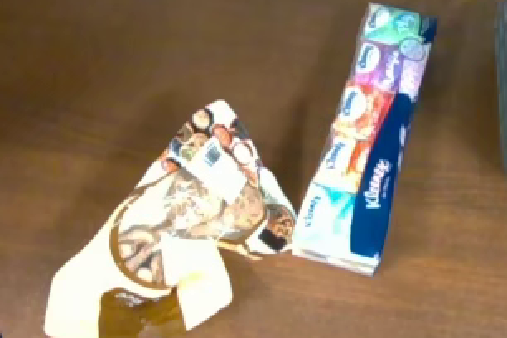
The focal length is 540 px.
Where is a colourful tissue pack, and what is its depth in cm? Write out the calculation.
Position in the image: (345, 209)
Opposite edges: (331, 128), (403, 146)
Size in pixels = √((403 − 331)² + (146 − 128)²) = 74 px
Actual size ≈ 6.5 cm
Depth = focal length × actual size / size in pixels = 540 × 6.5 / 74 = 47.4 cm
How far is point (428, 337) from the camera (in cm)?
44.8
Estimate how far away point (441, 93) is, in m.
0.565
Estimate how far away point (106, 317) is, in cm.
41.3
